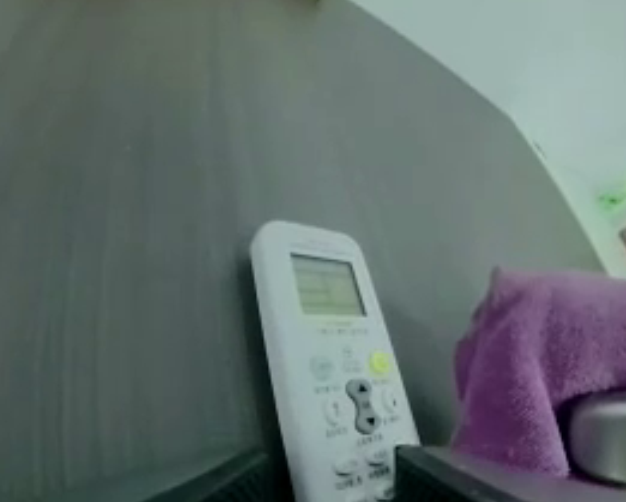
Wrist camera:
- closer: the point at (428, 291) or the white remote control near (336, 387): the white remote control near (336, 387)
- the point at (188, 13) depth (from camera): 236 millimeters
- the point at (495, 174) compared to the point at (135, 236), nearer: the point at (135, 236)
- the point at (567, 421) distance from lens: 84 millimeters
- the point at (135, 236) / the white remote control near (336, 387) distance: 87 millimeters
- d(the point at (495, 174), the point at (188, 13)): 399 millimeters
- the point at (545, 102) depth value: 850 millimeters
